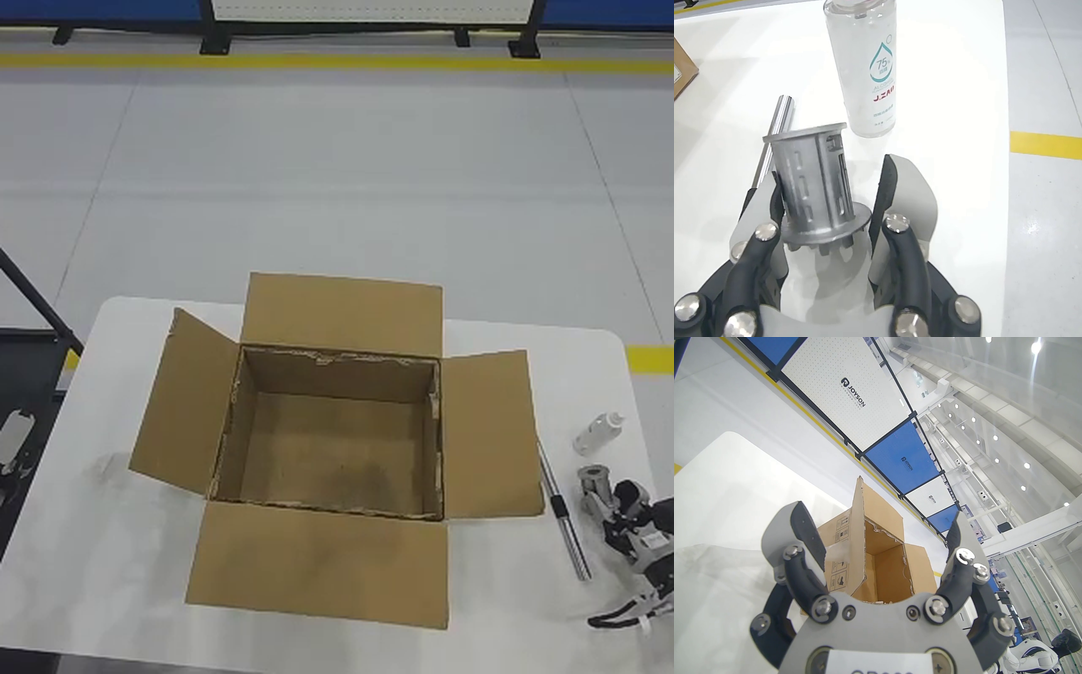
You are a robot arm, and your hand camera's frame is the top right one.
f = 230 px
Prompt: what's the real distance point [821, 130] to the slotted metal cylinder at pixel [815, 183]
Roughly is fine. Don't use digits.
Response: twenty-three millimetres

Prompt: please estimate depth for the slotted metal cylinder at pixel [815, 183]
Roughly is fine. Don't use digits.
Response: one hundred millimetres

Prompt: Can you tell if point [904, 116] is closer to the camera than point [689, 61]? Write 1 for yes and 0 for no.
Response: 1

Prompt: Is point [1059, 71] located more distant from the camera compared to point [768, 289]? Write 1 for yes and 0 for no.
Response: 1

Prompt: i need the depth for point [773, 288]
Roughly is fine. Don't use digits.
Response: seventy-six millimetres

